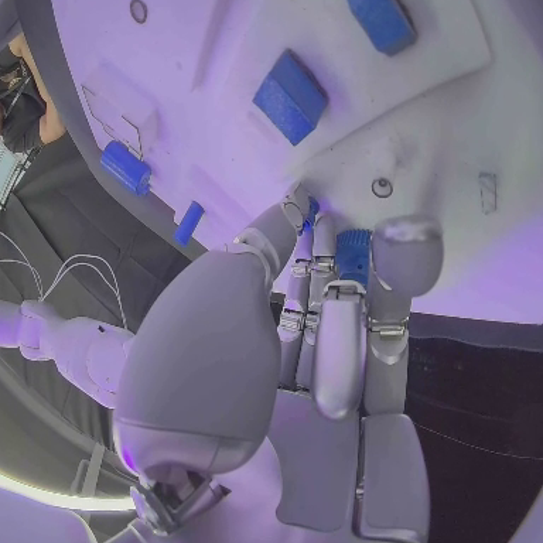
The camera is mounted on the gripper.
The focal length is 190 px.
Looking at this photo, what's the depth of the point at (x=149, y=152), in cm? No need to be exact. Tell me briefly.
It's roughly 16 cm from the lens.

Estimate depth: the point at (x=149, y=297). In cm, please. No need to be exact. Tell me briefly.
Maybe 101 cm.

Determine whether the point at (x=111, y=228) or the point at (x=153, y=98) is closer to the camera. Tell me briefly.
The point at (x=153, y=98) is the nearer one.

